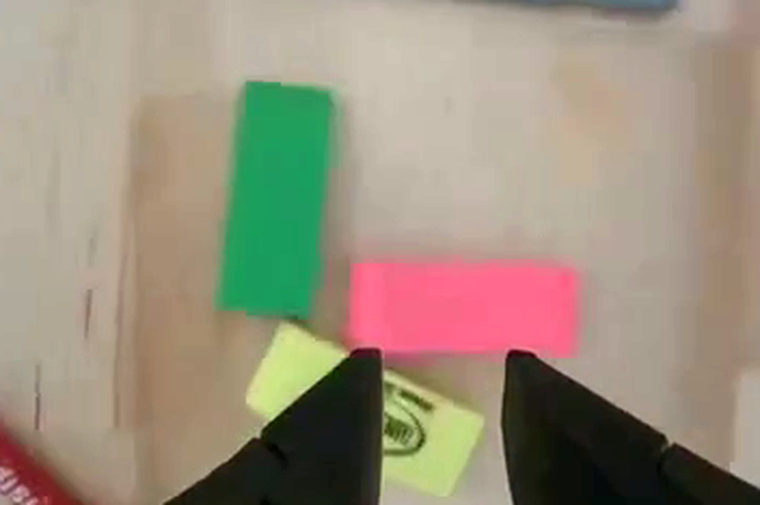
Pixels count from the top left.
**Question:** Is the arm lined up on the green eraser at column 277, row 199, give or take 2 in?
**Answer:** yes

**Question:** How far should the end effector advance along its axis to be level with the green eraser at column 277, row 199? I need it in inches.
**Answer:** That'd be 1.9 in.

